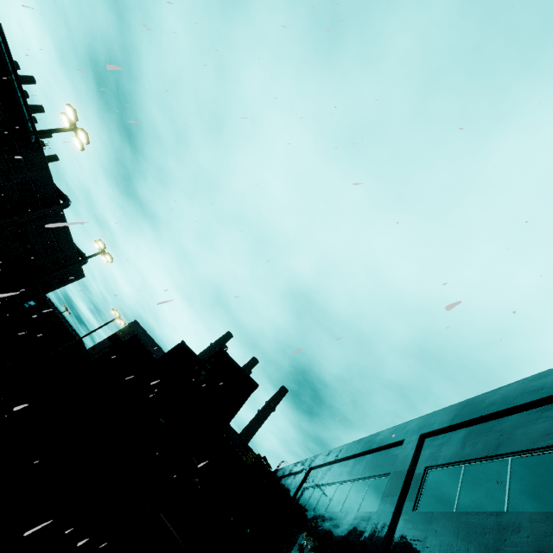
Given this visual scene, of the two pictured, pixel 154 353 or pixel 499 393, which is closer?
pixel 499 393

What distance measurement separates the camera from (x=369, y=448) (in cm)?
1327

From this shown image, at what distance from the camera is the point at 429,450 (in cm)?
974

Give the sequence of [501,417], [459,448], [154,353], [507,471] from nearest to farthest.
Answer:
[507,471], [501,417], [459,448], [154,353]

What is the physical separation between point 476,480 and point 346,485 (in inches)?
300

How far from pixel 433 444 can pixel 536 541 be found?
4.77 m

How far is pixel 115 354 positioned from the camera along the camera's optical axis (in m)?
10.6

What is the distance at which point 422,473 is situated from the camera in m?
9.23

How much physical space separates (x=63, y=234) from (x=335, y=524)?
184ft

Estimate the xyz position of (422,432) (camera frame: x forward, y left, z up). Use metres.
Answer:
(10.48, -5.55, -5.91)

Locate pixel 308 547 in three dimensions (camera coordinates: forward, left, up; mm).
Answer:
(11742, -1376, -11504)

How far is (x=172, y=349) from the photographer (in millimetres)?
15734

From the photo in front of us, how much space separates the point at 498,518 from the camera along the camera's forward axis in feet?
20.0

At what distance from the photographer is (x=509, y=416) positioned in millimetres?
7895

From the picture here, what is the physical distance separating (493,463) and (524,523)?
1.93 meters

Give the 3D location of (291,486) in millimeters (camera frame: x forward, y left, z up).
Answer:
(19438, -1063, -14791)

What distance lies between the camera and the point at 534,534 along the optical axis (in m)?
5.32

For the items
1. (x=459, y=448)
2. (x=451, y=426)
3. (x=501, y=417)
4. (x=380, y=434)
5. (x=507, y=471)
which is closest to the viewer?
(x=507, y=471)

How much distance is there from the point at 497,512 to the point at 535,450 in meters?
1.72

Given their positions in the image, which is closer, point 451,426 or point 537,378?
point 537,378

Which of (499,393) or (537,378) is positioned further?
(499,393)

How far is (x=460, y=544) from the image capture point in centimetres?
636

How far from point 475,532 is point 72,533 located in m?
9.97
